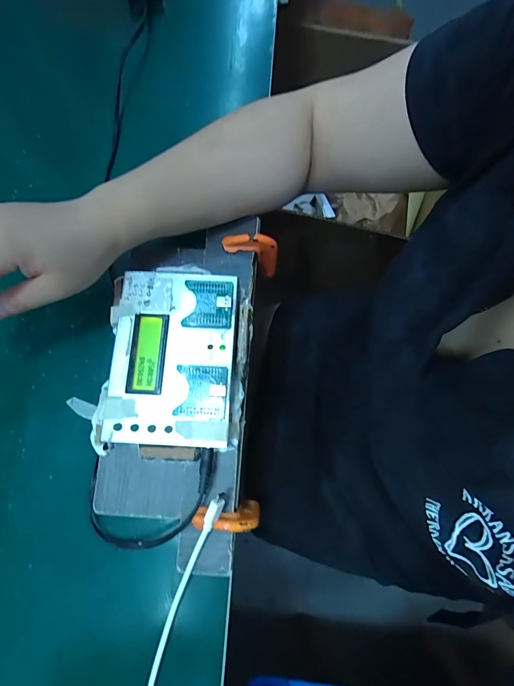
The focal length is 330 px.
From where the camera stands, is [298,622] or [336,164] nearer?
[336,164]

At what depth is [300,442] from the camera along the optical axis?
389mm

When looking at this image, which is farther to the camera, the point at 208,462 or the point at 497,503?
the point at 208,462

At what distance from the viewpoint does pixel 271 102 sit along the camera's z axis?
29.9cm

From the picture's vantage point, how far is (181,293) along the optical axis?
0.282m

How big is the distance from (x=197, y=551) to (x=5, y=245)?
0.838 feet

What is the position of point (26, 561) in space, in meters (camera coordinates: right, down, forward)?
(-0.194, 0.184, 0.272)

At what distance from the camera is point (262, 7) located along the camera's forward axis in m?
1.018

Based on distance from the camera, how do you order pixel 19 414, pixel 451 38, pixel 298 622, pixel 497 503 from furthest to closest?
1. pixel 298 622
2. pixel 19 414
3. pixel 451 38
4. pixel 497 503

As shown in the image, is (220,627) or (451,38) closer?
(451,38)

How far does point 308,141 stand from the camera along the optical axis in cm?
30.3

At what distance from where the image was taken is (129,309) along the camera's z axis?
0.914 feet

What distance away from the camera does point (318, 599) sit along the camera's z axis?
0.864m

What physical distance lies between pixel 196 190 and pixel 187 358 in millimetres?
146

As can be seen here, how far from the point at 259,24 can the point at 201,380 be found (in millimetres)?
1267

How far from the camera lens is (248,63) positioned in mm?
1103

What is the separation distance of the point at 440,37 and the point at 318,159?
0.111 m

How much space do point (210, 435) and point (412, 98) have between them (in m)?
0.283

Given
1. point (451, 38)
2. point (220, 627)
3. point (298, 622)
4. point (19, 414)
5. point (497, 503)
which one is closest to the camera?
point (497, 503)

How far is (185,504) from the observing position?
10.40 inches

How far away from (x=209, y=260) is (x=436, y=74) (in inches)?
8.41

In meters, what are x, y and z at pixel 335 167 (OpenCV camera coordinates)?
(0.072, -0.161, 0.309)

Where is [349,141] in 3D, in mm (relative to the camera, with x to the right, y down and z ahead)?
(80, -175, 293)
